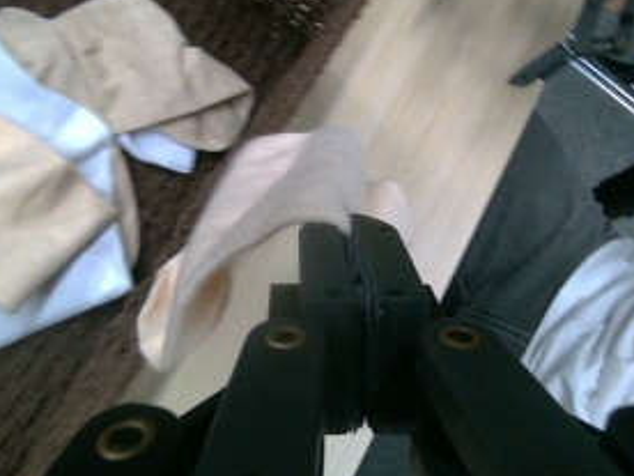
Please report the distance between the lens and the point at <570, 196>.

approximately 48.3 cm

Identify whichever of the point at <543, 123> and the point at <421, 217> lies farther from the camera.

the point at <543, 123>

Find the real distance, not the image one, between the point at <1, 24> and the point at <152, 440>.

approximately 29.0 cm

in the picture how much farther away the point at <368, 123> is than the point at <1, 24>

approximately 10.8 cm

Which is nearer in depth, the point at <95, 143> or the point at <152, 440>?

the point at <152, 440>

